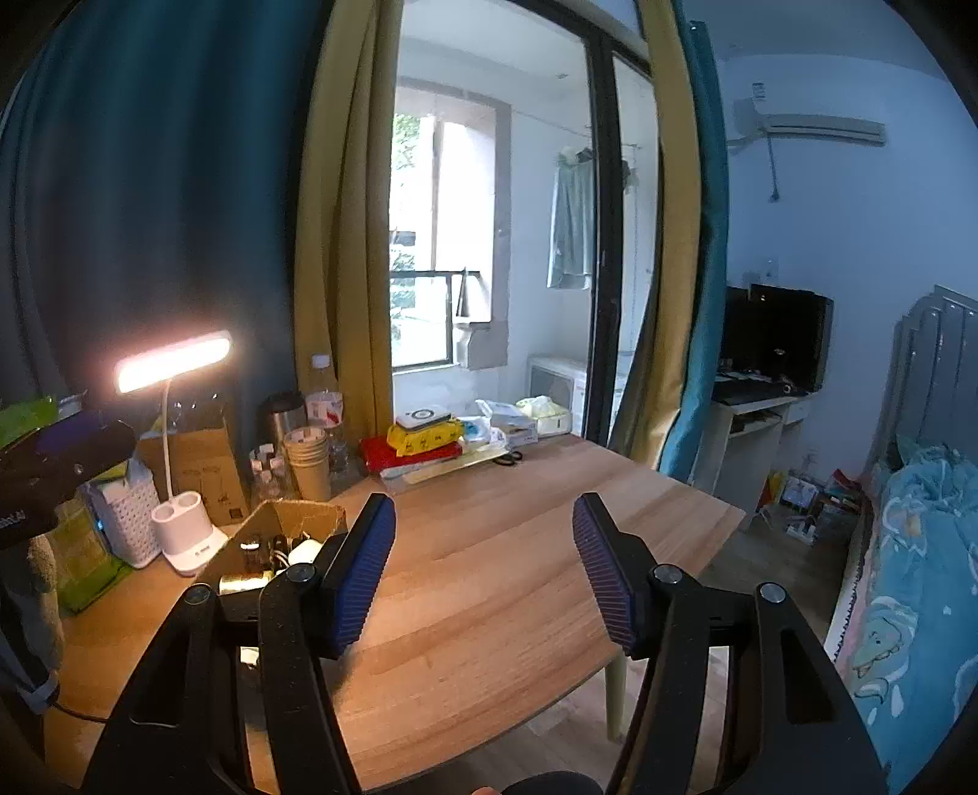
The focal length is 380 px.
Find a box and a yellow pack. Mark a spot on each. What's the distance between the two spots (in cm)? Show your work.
Box: pixel (202, 457), depth: about 44.0 cm
Yellow pack: pixel (409, 443), depth: about 66.1 cm
Gap in the image plane: about 28.3 cm
Depth gap = 66.1 - 44.0 = 22.1 cm
Distance = sqrt(gap in the image plane^2 + depth gap^2) = sqrt(28.3^2 + 22.1^2) = 35.9 cm
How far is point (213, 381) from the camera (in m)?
0.508
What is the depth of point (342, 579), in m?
0.076
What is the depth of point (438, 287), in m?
2.443
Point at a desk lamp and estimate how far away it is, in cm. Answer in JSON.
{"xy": [188, 536], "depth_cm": 39.3}
